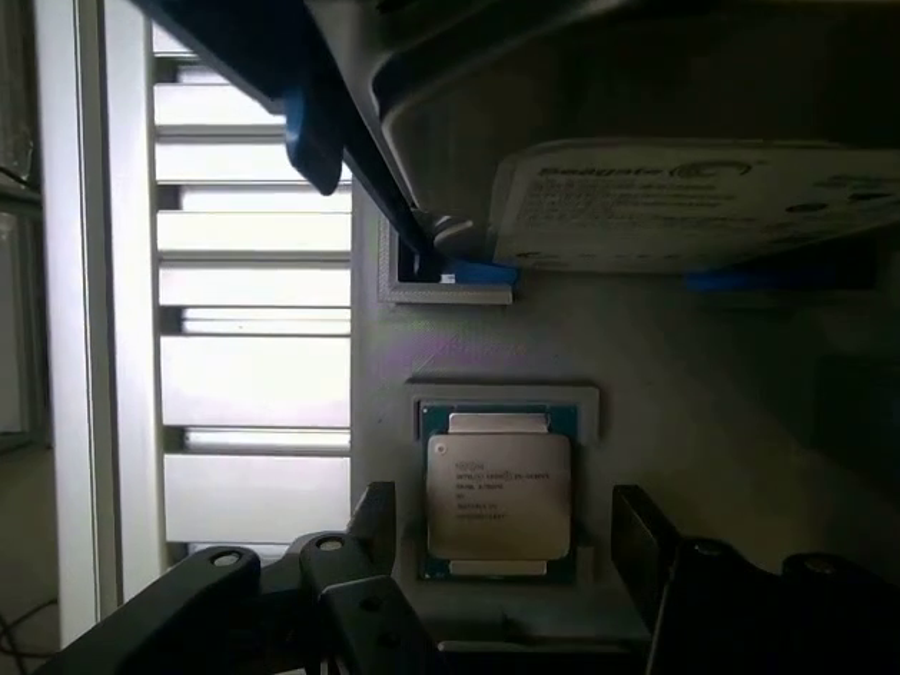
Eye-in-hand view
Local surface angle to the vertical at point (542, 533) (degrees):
87
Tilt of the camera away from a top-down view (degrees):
6
